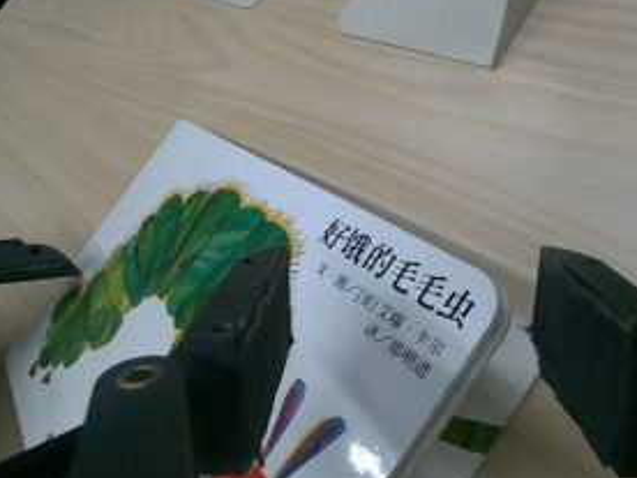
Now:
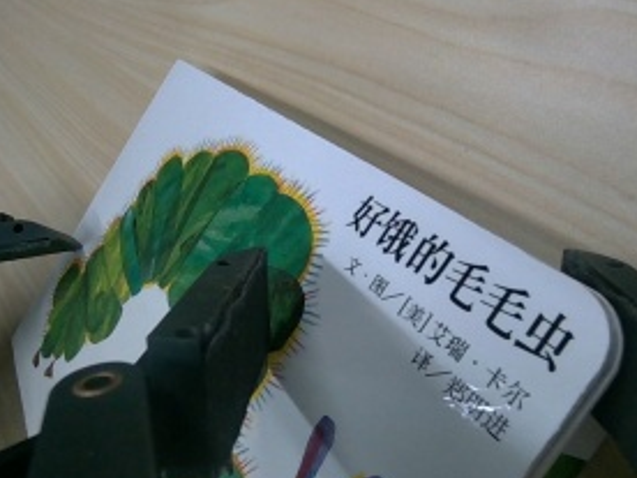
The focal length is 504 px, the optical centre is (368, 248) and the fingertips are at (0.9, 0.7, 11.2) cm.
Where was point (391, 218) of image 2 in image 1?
[352, 233]
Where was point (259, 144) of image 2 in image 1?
[250, 184]
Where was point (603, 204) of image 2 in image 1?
[526, 217]
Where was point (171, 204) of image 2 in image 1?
[171, 232]
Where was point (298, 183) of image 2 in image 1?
[281, 212]
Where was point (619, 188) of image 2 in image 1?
[537, 206]
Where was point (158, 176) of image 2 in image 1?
[159, 211]
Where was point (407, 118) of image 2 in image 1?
[378, 160]
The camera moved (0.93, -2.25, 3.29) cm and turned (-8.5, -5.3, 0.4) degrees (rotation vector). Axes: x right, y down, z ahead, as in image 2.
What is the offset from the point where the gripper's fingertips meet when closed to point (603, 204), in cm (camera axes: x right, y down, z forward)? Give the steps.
Match in image 1: (526, 217)
Lens distortion: small
With the camera's turn undone = (526, 217) rotated by (8.5, 5.3, -0.4) degrees = (582, 137)
Shift in y = 137 - 204 = -67 px
Pixels from centre = 137 - 248 = -111 px
Depth = (focal length * move down - pixels from centre * move ahead) / shift = (504 * (-2.25) - (-111) * 3.29) / (-67) = (-1134 - (-365.19)) / (-67) = -768.81 / (-67) = 11.5 cm
Right of the camera = (x - centre x) * depth / focal length = (603 - 368) * 11.5 / 504 = 5.4 cm
Down from the camera = (y - centre y) * depth / focal length = (204 - 248) * 11.5 / 504 = -1.0 cm
Offset = (right, down, depth) - fingertips = (5.4, -1.0, 11.5) - (0.9, 0.7, 11.2) = (4.5, -1.7, 0.3) cm
If I closed now, would that point be between the fingertips? maybe
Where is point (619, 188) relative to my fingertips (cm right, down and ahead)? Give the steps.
Match in image 1: (537, 206)
Lens distortion: small
With the camera's turn undone = (537, 206) rotated by (8.5, 5.3, -0.4) degrees = (595, 125)
Shift in y = 125 - 188 = -63 px
Pixels from centre = 125 - 248 = -123 px
Depth = (focal length * move down - pixels from centre * move ahead) / shift = (504 * (-2.25) - (-123) * 3.29) / (-63) = (-1134 - (-404.67)) / (-63) = -729.33 / (-63) = 11.6 cm
Right of the camera = (x - centre x) * depth / focal length = (619 - 368) * 11.6 / 504 = 5.8 cm
Down from the camera = (y - centre y) * depth / focal length = (188 - 248) * 11.6 / 504 = -1.4 cm
Offset = (right, down, depth) - fingertips = (5.8, -1.4, 11.6) - (0.9, 0.7, 11.2) = (4.9, -2.1, 0.4) cm
If I closed now, would that point be between the fingertips? no
